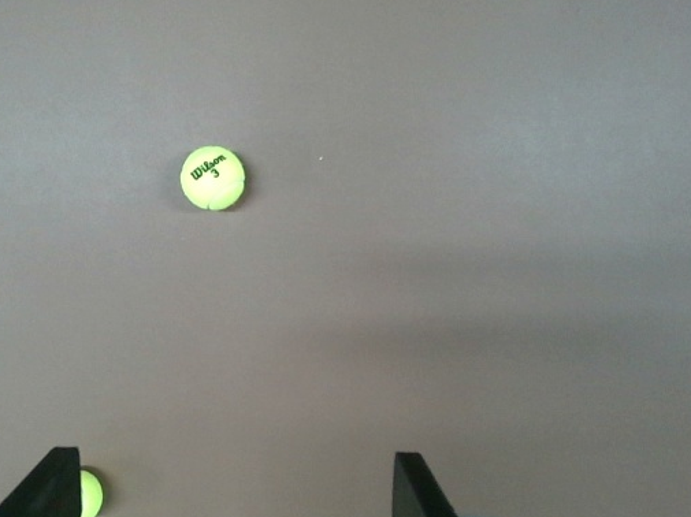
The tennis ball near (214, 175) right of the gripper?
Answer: No
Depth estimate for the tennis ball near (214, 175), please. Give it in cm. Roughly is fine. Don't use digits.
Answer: Fifty-five centimetres
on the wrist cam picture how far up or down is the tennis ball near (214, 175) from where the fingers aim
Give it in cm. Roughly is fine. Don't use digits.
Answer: Up by fourteen centimetres
